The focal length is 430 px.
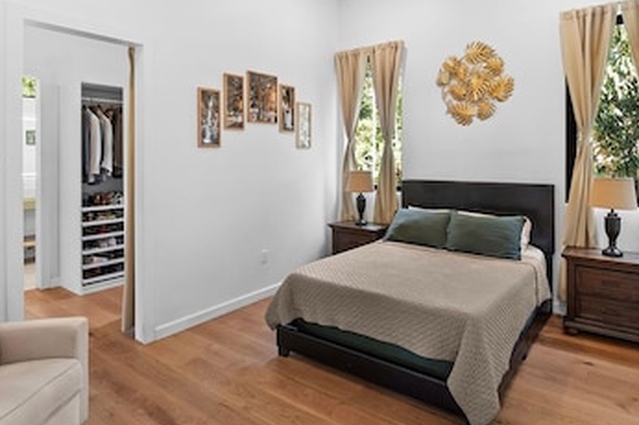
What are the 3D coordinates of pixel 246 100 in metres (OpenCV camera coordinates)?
(-0.69, -1.10, 4.11)

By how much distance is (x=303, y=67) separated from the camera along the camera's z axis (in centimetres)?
473

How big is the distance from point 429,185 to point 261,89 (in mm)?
2001

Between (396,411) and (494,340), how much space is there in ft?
2.31

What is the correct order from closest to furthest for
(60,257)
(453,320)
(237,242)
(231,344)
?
(453,320)
(231,344)
(237,242)
(60,257)

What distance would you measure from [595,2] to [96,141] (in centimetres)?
513

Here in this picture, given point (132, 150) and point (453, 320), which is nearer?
point (453, 320)

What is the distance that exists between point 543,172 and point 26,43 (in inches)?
211

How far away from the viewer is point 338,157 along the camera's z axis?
5.33 metres

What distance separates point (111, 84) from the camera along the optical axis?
190 inches

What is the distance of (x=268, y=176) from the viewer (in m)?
4.46

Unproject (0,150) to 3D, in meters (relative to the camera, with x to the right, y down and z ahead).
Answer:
(-1.89, -0.39, 2.69)

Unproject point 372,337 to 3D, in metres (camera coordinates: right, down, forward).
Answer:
(0.34, 0.75, 2.72)

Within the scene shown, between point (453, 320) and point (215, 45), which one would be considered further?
point (215, 45)

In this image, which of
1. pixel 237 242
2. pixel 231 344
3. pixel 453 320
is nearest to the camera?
pixel 453 320

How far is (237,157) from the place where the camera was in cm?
411

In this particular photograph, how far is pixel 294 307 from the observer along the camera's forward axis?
3162mm

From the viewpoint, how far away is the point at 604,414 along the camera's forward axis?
96.3 inches

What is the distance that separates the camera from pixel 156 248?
356 centimetres

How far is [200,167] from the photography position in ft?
12.5

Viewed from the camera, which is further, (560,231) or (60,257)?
(60,257)

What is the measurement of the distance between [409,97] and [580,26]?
177cm

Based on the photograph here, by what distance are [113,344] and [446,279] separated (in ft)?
8.50
